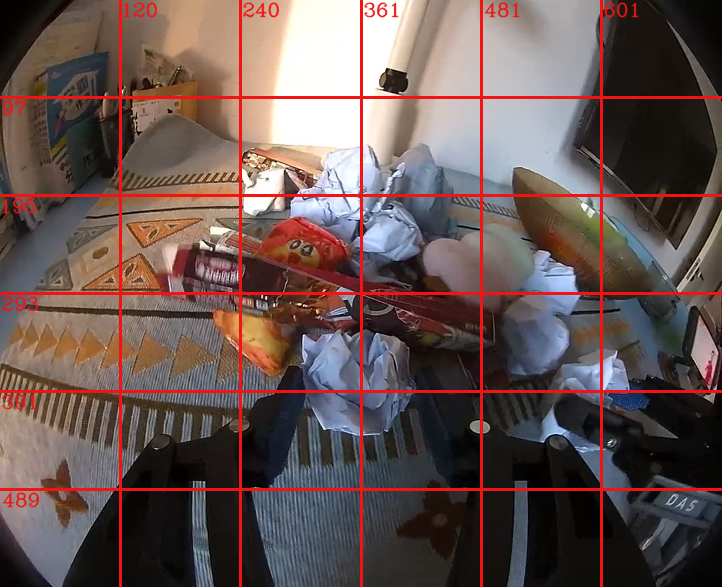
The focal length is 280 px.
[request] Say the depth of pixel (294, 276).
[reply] 120 millimetres
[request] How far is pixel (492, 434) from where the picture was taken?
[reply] 67 millimetres
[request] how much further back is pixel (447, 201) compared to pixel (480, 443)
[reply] 147 millimetres
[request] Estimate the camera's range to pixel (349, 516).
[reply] 94 millimetres
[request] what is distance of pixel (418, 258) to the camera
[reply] 160 millimetres
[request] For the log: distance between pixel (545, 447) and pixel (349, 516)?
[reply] 84 millimetres
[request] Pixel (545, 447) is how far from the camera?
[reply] 60 millimetres
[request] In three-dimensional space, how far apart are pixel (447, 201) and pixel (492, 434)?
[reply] 192 millimetres
